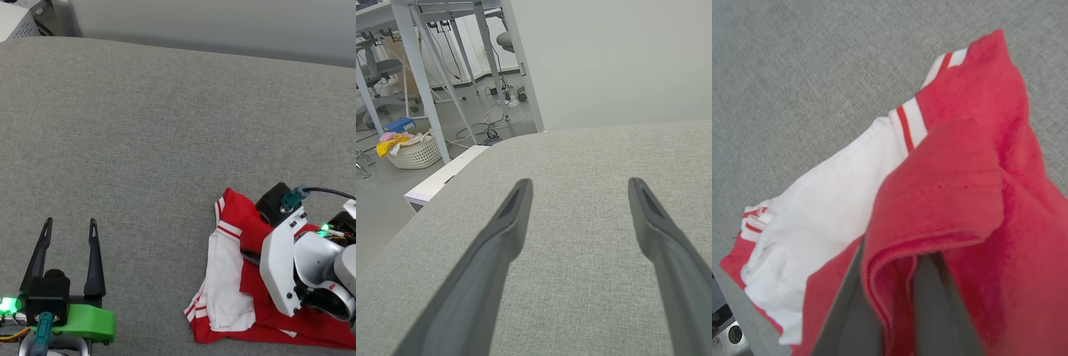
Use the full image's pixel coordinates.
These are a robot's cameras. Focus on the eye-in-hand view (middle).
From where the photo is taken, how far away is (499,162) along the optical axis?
44.7 centimetres

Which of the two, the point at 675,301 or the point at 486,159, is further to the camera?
the point at 486,159

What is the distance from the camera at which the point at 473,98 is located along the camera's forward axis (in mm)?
2581

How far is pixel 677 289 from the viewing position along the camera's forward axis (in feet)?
0.192

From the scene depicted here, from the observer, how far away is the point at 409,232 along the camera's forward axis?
0.362 meters

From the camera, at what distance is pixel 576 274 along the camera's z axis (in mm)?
217

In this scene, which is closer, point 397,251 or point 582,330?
point 582,330

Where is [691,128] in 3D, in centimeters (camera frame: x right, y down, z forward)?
(25.6, -8.0, 35.6)

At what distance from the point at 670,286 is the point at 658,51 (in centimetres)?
63.1

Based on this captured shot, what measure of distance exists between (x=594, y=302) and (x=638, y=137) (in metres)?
0.276

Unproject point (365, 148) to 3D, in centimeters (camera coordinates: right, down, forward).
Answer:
(-143.4, -25.6, 224.9)

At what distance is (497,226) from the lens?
0.083 metres

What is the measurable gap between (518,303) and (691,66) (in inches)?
24.42

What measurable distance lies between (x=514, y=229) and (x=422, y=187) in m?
0.879

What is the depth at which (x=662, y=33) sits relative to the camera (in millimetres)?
503

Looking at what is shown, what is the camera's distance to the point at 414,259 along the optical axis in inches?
12.04

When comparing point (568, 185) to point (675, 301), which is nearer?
point (675, 301)
